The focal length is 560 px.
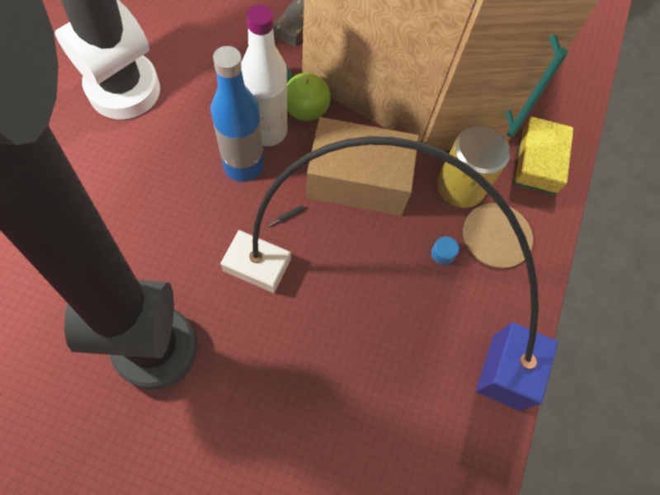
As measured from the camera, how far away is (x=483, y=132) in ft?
2.46

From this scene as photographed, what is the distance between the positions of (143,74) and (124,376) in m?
0.45

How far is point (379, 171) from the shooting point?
0.76 m

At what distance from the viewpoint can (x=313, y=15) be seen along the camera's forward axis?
75.5 centimetres

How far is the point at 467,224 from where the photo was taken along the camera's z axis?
81.4cm

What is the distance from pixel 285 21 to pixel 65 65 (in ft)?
1.16

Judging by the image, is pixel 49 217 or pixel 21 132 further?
pixel 49 217

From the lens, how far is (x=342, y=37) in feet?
2.49

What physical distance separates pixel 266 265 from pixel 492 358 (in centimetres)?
31.5

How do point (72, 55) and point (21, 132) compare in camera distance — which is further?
point (72, 55)

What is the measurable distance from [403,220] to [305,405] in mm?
296

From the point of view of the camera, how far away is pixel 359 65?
0.79m

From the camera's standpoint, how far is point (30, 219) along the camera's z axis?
0.34 metres

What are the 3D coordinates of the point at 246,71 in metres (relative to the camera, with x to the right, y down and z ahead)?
(-0.107, -0.224, 0.713)

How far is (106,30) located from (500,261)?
607 millimetres

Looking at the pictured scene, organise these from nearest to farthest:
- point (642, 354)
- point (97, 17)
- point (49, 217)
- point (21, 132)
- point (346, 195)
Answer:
point (21, 132) → point (49, 217) → point (97, 17) → point (346, 195) → point (642, 354)

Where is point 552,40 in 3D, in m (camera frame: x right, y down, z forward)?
(0.256, -0.238, 0.644)

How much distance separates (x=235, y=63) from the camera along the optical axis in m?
0.62

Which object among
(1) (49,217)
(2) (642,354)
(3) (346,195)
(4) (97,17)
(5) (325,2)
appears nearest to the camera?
(1) (49,217)

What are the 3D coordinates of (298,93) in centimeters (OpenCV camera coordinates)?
(-4.6, -22.3, 81.4)

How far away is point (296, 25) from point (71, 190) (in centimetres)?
64.8

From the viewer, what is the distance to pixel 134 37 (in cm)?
75.4

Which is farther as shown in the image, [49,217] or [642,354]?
[642,354]
